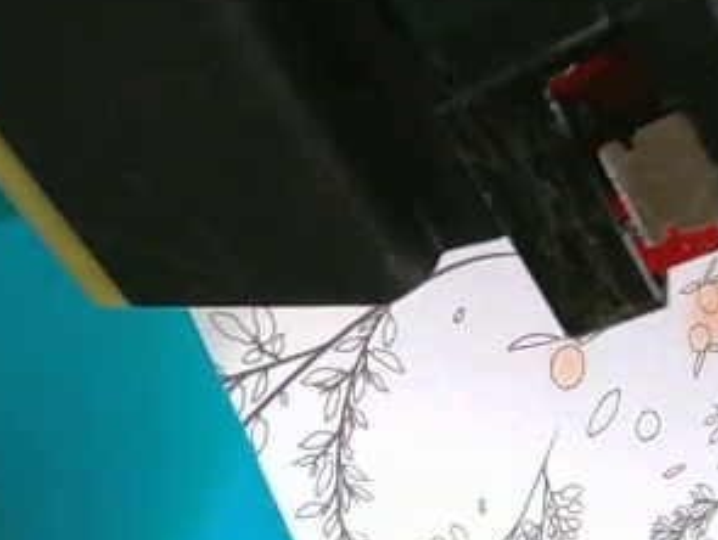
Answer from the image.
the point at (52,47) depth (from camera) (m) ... 0.095
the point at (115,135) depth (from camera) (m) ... 0.098
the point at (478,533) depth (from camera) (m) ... 0.168
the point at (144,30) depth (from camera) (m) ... 0.090
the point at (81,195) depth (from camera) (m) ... 0.104
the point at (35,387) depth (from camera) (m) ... 0.140
